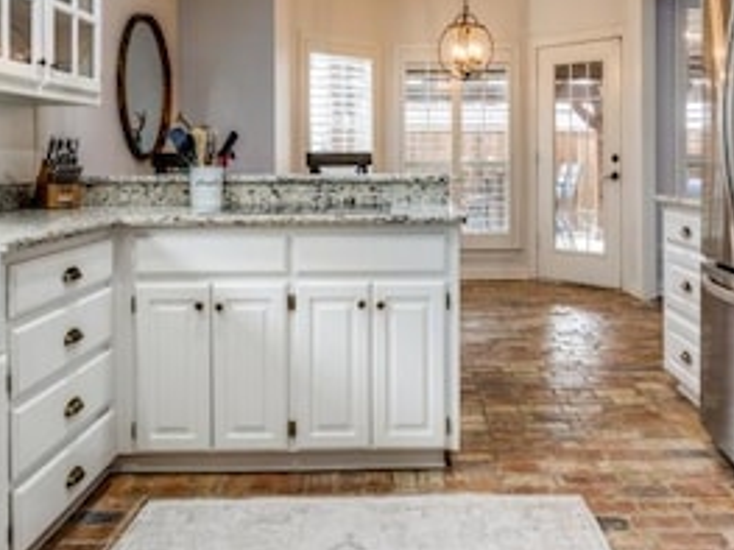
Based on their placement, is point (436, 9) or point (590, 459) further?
point (436, 9)

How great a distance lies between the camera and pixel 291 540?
2.46 meters

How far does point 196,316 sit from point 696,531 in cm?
175

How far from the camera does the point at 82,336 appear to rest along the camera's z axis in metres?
2.58

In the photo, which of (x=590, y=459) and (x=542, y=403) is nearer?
(x=590, y=459)

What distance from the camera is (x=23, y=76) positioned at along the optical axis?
2.65 meters

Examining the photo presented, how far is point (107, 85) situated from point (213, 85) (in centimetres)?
123

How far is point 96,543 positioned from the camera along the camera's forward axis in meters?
2.50

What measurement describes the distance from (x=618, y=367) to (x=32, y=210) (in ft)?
9.56

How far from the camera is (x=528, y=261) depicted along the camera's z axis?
701 cm

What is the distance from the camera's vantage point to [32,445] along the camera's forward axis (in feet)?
7.57

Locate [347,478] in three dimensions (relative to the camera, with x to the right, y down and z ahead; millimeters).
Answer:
(-56, 686, 2885)

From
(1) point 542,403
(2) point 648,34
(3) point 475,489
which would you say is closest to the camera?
(3) point 475,489

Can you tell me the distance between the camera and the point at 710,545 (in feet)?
7.68

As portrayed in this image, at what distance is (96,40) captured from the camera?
10.9 ft

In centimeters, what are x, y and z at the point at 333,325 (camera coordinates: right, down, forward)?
(-11, 16, 282)

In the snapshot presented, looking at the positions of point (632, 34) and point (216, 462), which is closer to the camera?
point (216, 462)

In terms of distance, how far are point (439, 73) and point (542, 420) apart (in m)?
4.17

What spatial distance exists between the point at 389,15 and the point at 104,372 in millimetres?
4833

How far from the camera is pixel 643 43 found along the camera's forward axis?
5707 mm

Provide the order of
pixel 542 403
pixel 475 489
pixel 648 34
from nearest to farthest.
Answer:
pixel 475 489, pixel 542 403, pixel 648 34

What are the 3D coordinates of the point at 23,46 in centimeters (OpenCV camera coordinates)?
(-117, -80, 267)

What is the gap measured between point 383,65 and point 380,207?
13.4ft
